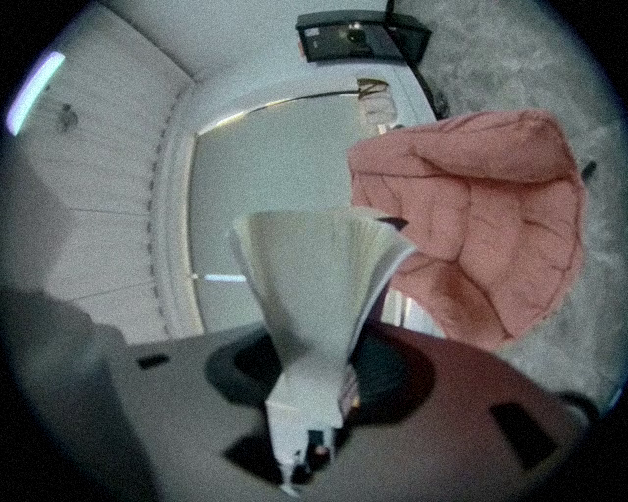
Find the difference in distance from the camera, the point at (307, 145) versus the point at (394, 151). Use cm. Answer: about 66.6 centimetres
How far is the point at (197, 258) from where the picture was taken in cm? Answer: about 128.5 centimetres
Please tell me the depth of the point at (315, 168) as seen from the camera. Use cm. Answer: about 107.5 centimetres
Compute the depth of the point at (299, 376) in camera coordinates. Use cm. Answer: about 8.2 centimetres
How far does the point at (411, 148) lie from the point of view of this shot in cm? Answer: about 36.4 centimetres
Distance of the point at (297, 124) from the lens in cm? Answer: about 108.4 centimetres
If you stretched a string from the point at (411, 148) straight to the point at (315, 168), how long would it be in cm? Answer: about 83.7 centimetres
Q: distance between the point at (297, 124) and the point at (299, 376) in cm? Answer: about 156.8 centimetres
